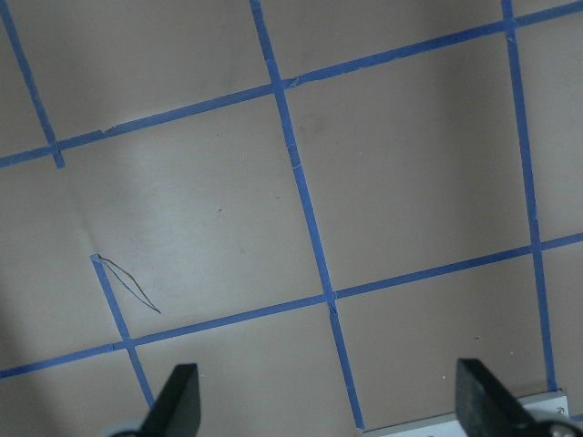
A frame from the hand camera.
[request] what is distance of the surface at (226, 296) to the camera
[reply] Approx. 0.491 meters
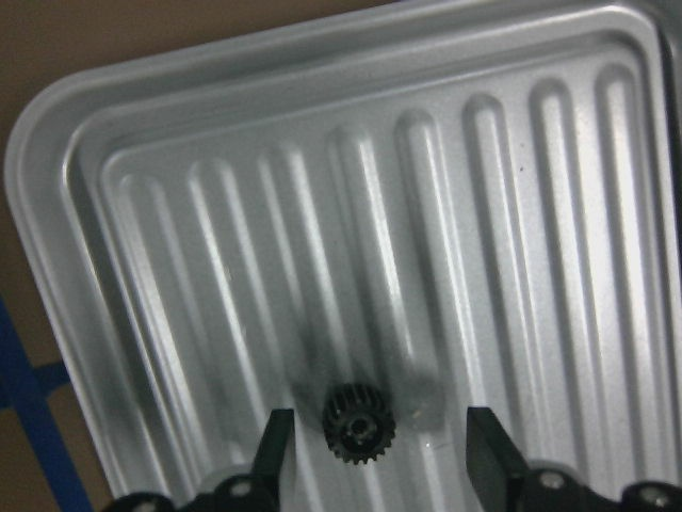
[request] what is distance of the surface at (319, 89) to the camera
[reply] Approx. 0.140 meters
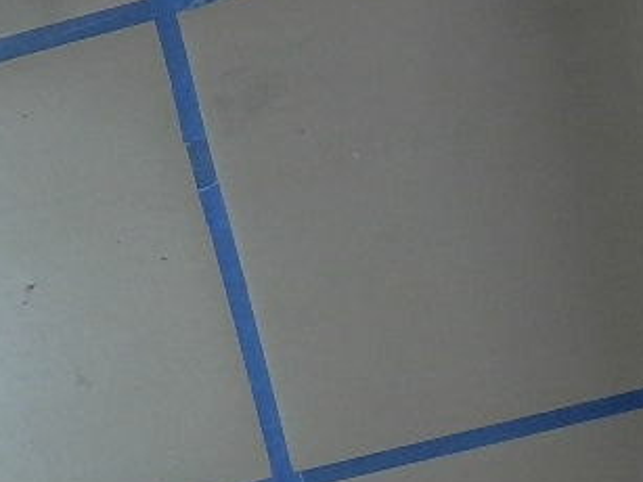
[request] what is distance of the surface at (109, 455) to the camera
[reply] Approx. 0.475 meters
